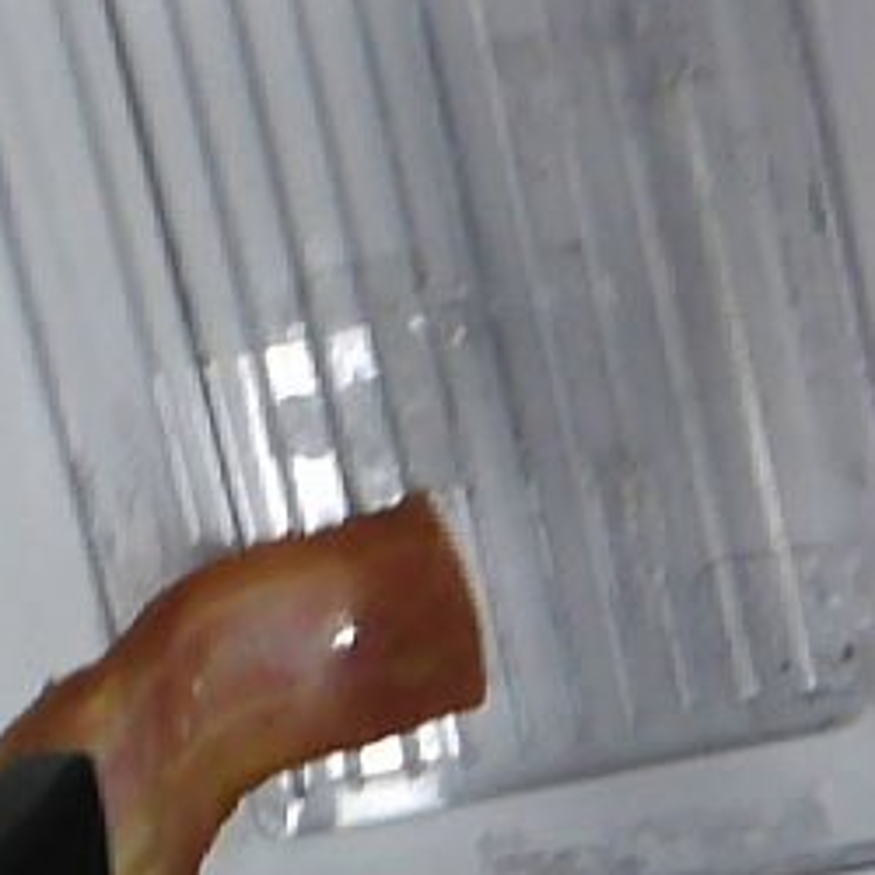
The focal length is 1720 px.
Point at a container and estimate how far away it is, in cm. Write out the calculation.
Position in the image: (390, 54)
Endpoints: (50, 396), (847, 241)
Span in pixels = √((847 − 50)² + (396 − 241)²) = 812 px
Physical span ≈ 15.0 cm
Distance from the camera = focal length × physical span ÷ span in pixels = 1720 × 15.0 ÷ 812 = 31.8 cm
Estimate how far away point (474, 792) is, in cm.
32.9
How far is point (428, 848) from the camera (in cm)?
33.0
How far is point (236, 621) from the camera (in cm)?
31.4
